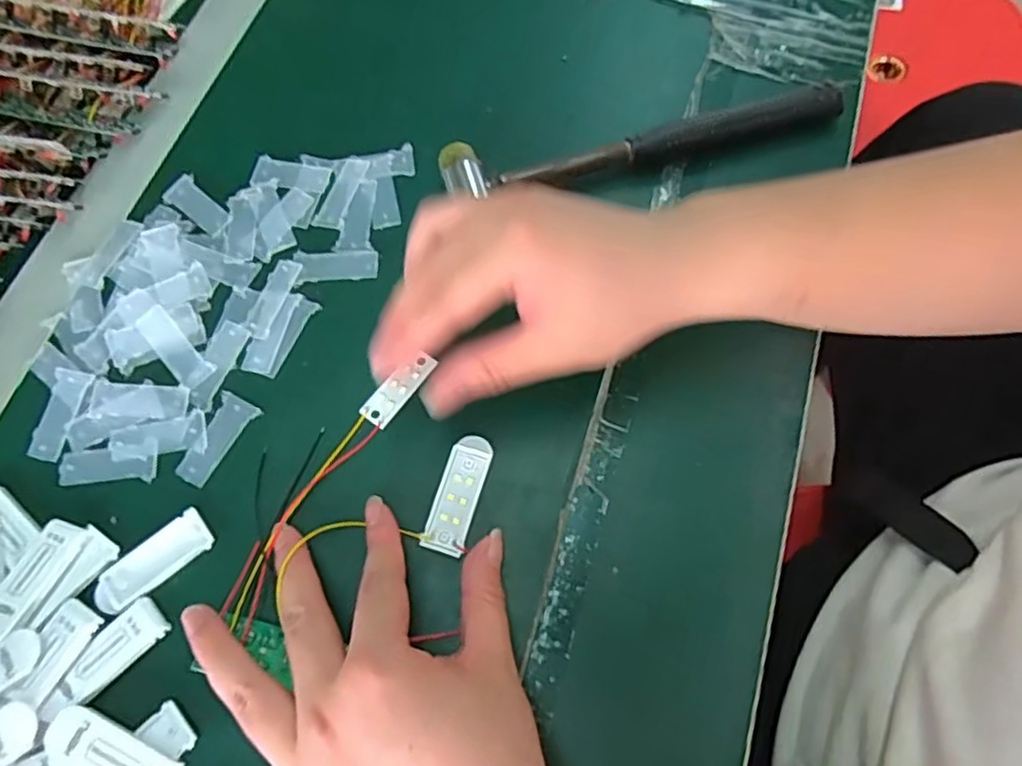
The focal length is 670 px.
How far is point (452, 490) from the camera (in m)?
0.323
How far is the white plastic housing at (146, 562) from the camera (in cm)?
31.8
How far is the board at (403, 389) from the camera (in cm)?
34.9
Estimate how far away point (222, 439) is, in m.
0.339
